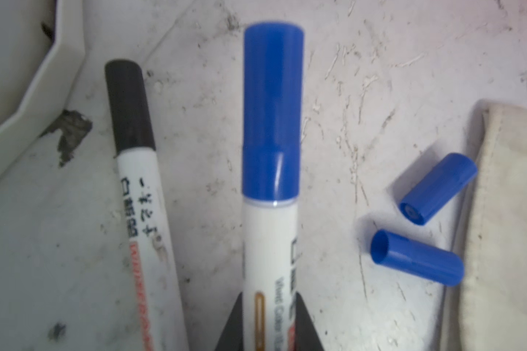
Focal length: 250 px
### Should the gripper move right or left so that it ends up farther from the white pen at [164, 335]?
Right.

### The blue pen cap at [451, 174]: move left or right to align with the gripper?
Left.

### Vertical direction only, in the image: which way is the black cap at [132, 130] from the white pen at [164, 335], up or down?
Up.

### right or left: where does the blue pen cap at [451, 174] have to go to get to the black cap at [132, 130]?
Left.

